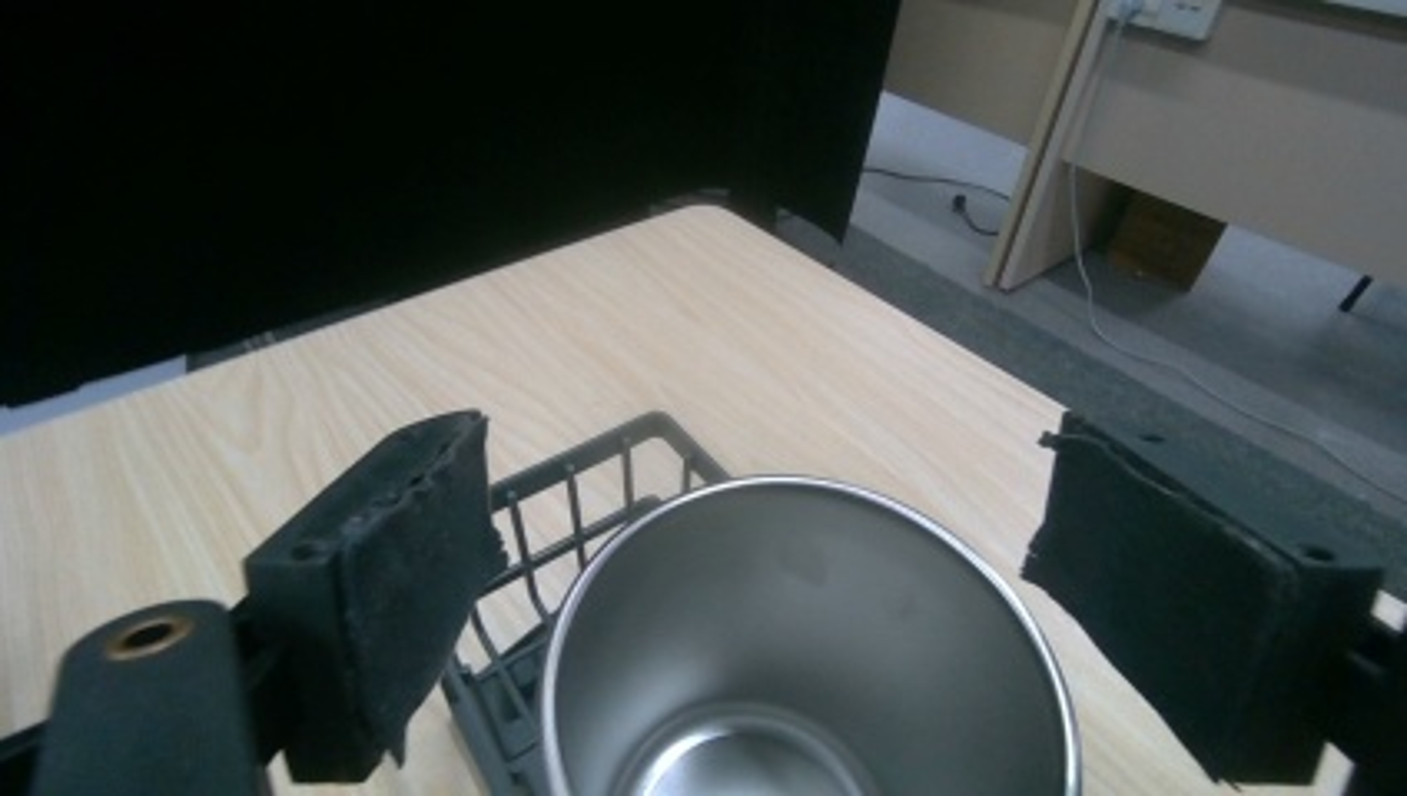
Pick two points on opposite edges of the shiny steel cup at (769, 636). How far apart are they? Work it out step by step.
Physical span ~ 8.6 cm
Edges: (552, 636), (1043, 636)
Apparent span = 1043 - 552 = 491 px
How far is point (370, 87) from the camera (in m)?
0.853
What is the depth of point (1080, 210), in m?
1.671
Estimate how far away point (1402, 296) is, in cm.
177.9
